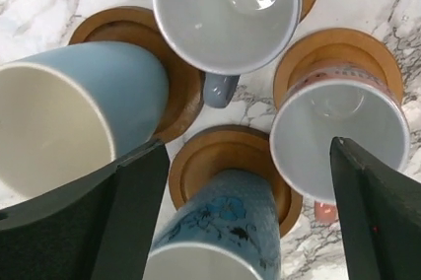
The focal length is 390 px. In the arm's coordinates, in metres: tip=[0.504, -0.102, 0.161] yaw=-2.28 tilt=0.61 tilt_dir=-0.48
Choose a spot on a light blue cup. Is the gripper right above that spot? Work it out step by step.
Light blue cup: pixel (56, 117)
Going straight down, the gripper lands at: (285, 73)
Error right in the picture ≈ -0.127 m
Error up in the picture ≈ -0.014 m
Picture right, in the arm's axes = (cos(yaw), sin(yaw)) = (cos(-2.28), sin(-2.28)) = (-0.651, -0.759)
Picture up, in the arm's axes = (-sin(yaw), cos(yaw)) = (0.759, -0.651)
Move = error right × picture right + error up × picture up = -0.127 × (-0.651, -0.759) + (-0.014) × (0.759, -0.651) = (0.072, 0.106) m
New position = tip + move = (0.504, -0.102) + (0.072, 0.106) = (0.576, 0.004) m
Length of the move = √(0.072² + 0.106²) = 0.128 m
Lined up (within 0.02 m)? 0.128 ≥ 0.02, so no
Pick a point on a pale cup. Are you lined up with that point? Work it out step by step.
Pale cup: pixel (339, 127)
Going straight down, the gripper lands at: (285, 73)
Error right in the picture ≈ 0.039 m
Error up in the picture ≈ -0.034 m
Picture right, in the arm's axes = (cos(yaw), sin(yaw)) = (cos(-2.28), sin(-2.28)) = (-0.651, -0.759)
Picture up, in the arm's axes = (-sin(yaw), cos(yaw)) = (0.759, -0.651)
Move = error right × picture right + error up × picture up = 0.039 × (-0.651, -0.759) + (-0.034) × (0.759, -0.651) = (-0.051, -0.007) m
New position = tip + move = (0.504, -0.102) + (-0.051, -0.007) = (0.453, -0.109) m
Length of the move = √((-0.051)² + (-0.007)²) = 0.051 m
Lined up (within 0.02 m)? 0.051 ≥ 0.02, so no
